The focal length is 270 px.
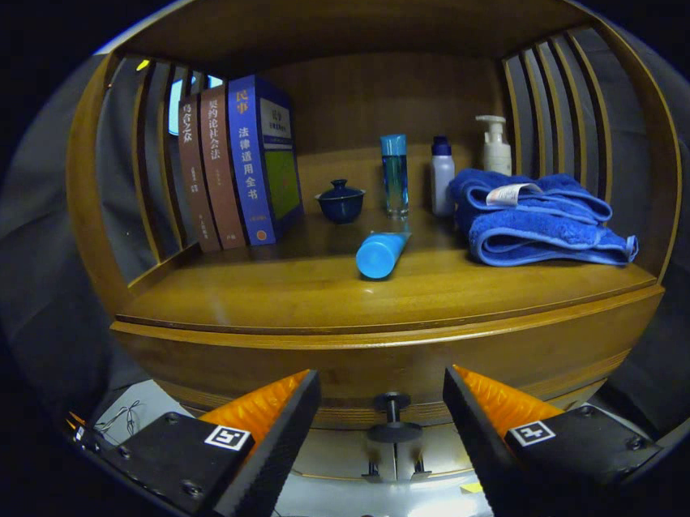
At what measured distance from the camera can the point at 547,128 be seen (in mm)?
249

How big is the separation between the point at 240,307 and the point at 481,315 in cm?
16.6

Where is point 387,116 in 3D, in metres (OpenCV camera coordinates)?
(0.065, -0.289, 0.401)

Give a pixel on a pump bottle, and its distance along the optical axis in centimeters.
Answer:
(495, 147), 31.5 centimeters

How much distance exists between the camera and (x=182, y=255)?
309 mm

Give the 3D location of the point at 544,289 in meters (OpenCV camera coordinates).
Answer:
(0.138, 0.024, 0.146)

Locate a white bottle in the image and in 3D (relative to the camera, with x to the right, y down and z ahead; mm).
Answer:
(443, 176), at (132, -133, 334)

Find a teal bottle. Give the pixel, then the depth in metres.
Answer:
(394, 174), 0.351 metres

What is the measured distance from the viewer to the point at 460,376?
0.113 meters

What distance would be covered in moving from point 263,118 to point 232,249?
207mm

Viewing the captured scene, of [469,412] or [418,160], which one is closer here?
[469,412]

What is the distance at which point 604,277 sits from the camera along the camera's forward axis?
139 mm

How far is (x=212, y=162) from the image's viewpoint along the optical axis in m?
0.298

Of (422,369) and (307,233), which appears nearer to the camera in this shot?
(422,369)

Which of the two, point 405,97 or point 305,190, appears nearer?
point 405,97

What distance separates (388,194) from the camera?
1.219ft

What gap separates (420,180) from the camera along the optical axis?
0.443 m

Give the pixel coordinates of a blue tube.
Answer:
(380, 254)

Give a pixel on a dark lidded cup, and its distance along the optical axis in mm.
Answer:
[340,200], 351 mm

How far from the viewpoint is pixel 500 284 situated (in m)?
0.166

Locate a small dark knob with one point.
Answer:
(393, 419)

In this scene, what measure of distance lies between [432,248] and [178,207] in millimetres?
332

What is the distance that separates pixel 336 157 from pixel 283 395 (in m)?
0.444
